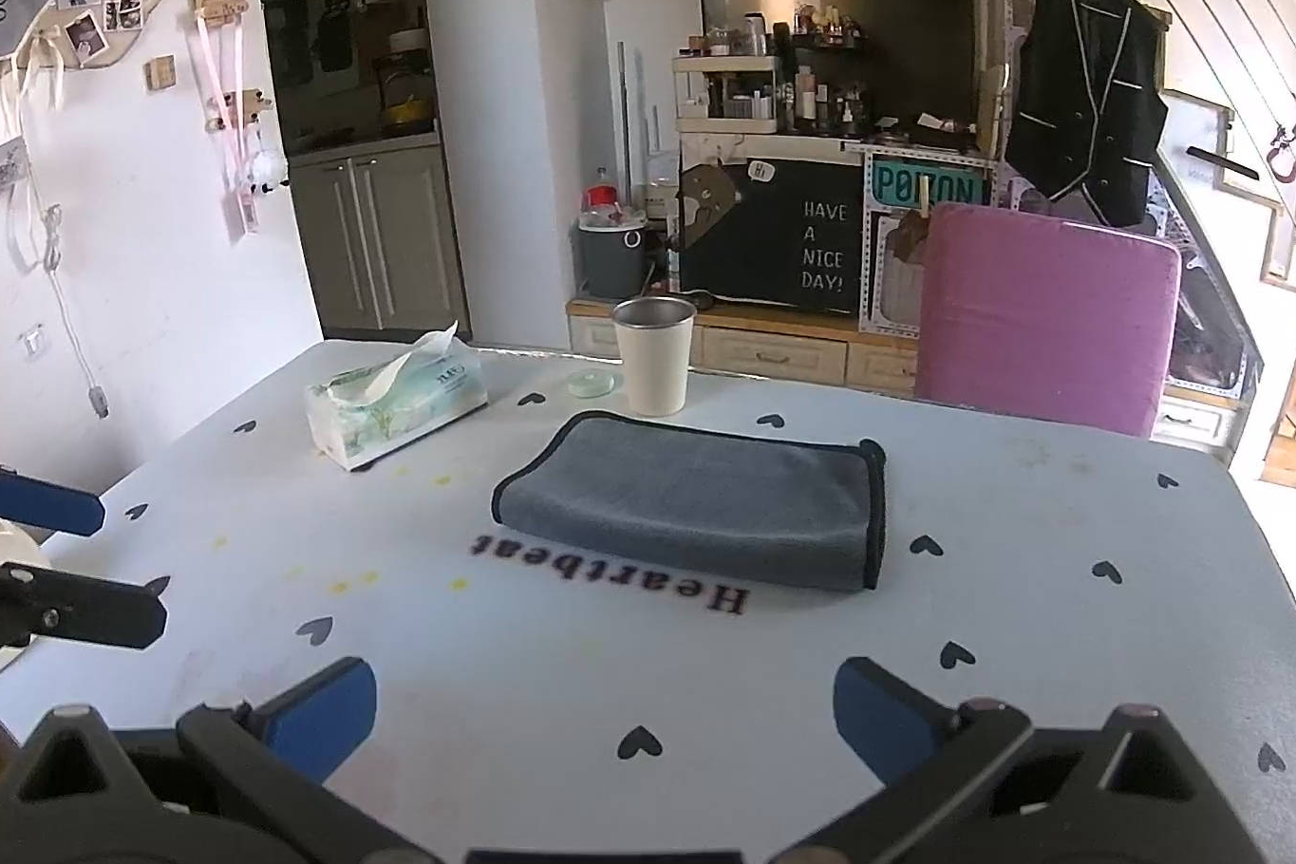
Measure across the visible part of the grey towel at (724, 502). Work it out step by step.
Real size ≈ 30.5 cm
Edges: (506, 479), (885, 519)
Apparent size = √((885 - 506)² + (519 - 479)²) = 381 px
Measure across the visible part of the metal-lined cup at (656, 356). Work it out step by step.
Real size ≈ 6.7 cm
Edges: (621, 356), (689, 356)
Apparent size = 689 - 621 = 68 px
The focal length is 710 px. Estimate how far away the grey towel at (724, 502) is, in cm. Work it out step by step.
Depth = focal length × real size / apparent size = 710 × 30.5 / 381 = 56.8 cm
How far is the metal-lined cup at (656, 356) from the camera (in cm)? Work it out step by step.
Depth = focal length × real size / apparent size = 710 × 6.7 / 68 = 70.0 cm
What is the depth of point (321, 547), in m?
0.57
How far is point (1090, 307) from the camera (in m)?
1.54
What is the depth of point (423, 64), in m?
2.21
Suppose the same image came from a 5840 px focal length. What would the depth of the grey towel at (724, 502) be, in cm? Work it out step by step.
Depth = focal length × real size / apparent size = 5840 × 30.5 / 381 = 467.5 cm
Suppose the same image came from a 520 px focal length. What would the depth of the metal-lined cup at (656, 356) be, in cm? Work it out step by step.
Depth = focal length × real size / apparent size = 520 × 6.7 / 68 = 51.2 cm
